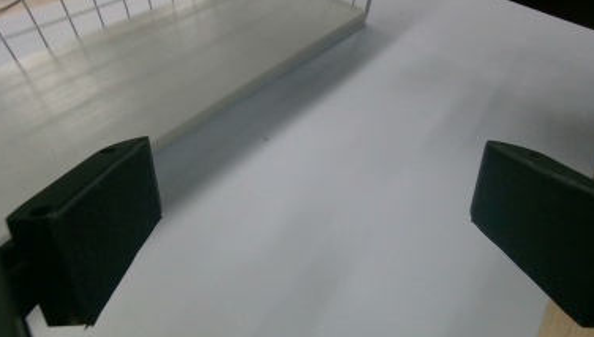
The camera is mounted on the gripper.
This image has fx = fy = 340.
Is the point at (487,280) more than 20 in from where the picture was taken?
No.
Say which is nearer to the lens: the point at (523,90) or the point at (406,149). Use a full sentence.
Between the point at (523,90) and the point at (406,149), the one closer to the camera is the point at (406,149).
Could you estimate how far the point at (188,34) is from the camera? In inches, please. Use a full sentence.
Relative to the camera, the point at (188,34) sits at a depth of 12.2 in.
